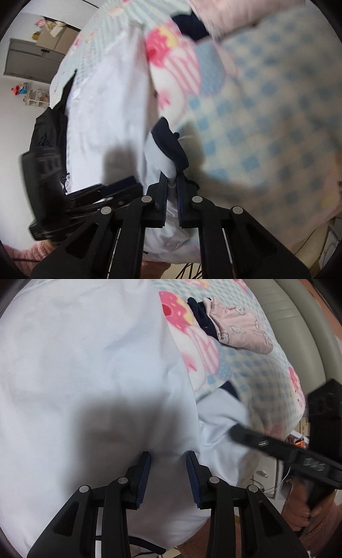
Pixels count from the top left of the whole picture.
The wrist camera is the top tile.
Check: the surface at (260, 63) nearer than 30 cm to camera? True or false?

true

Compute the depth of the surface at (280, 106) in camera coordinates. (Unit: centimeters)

about 12.7 cm

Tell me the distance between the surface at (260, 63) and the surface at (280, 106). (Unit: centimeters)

about 6.6 cm

